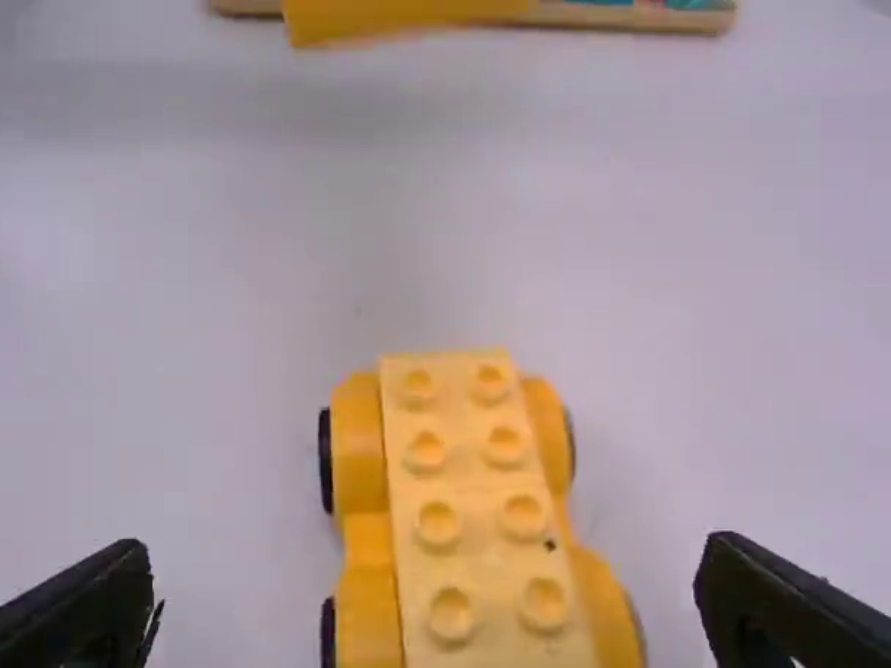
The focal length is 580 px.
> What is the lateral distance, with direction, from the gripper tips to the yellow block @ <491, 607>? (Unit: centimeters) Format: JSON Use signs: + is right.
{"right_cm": 1.1}
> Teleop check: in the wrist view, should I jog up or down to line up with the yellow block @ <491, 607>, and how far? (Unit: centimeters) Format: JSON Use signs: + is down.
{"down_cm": 0.8}
